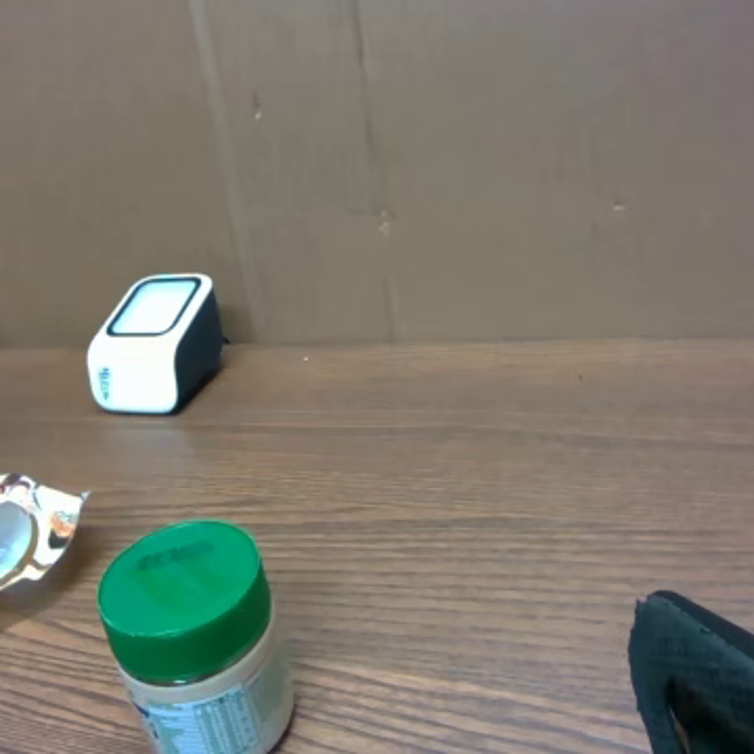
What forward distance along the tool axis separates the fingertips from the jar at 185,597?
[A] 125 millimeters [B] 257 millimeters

A

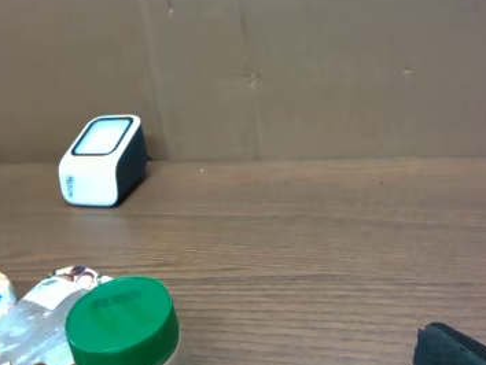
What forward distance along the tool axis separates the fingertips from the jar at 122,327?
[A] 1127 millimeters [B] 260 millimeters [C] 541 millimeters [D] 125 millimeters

D

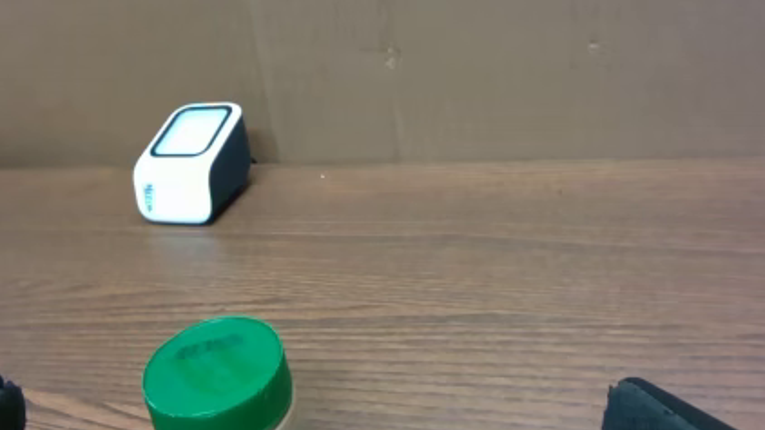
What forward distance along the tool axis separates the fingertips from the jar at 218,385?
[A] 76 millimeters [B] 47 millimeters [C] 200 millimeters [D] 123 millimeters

D

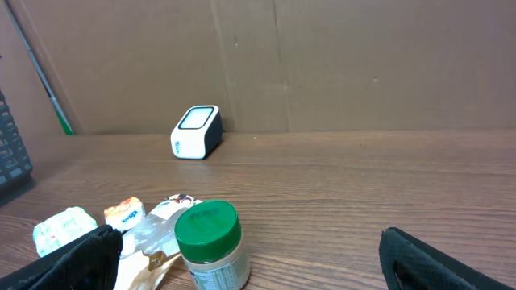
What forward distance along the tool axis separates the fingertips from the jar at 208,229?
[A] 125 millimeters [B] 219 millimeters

A

